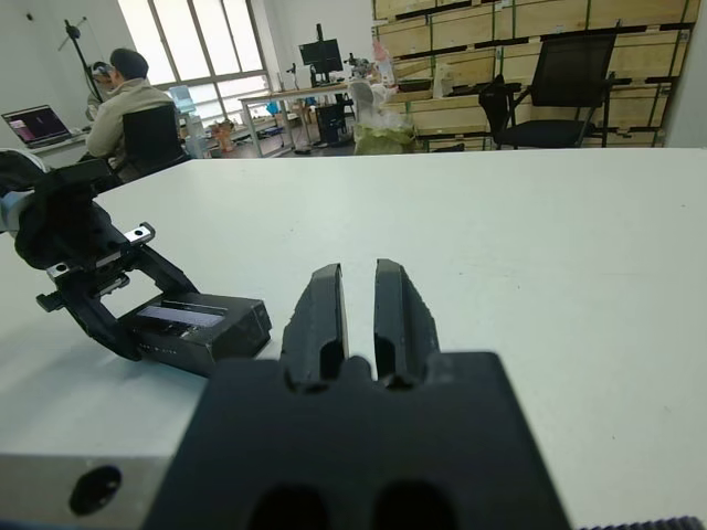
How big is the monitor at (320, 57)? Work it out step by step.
Real size ≈ 39.7 cm
Opposite edges: (303, 61), (339, 54)
Size in the image = √((339 - 303)² + (61 - 54)²) = 37 px
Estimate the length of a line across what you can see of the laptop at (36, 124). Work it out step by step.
Real size ≈ 27.0 cm
Opposite edges: (33, 107), (41, 146)
Size in the image = √((41 - 33)² + (146 - 107)²) = 40 px
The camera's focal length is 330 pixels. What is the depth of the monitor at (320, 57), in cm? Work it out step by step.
Depth = focal length · real size / size in the image = 330 · 39.7 / 37 = 354.1 cm
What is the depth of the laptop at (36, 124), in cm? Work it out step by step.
Depth = focal length · real size / size in the image = 330 · 27.0 / 40 = 222.8 cm
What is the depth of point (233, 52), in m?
4.332
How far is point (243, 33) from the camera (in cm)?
439.8
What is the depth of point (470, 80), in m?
2.466
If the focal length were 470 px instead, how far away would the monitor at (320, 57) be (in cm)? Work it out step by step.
Depth = focal length · real size / size in the image = 470 · 39.7 / 37 = 504.3 cm
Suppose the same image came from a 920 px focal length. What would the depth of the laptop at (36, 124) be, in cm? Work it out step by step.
Depth = focal length · real size / size in the image = 920 · 27.0 / 40 = 621.0 cm
